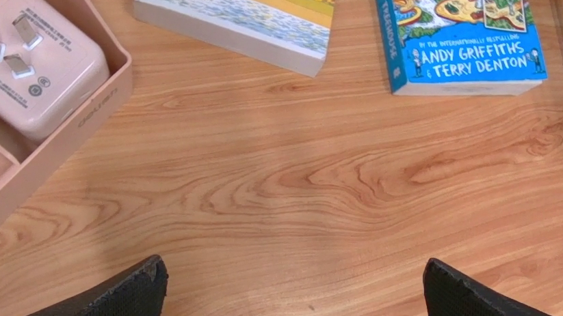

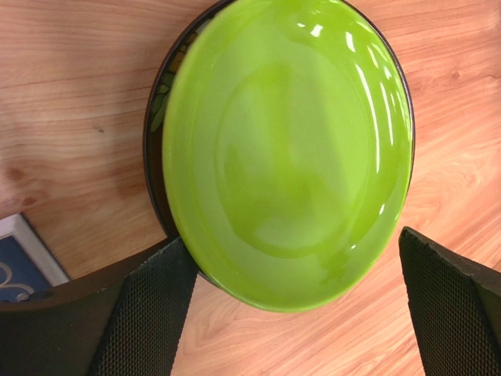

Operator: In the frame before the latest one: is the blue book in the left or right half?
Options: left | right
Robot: right
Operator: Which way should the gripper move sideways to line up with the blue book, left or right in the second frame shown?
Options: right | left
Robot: left
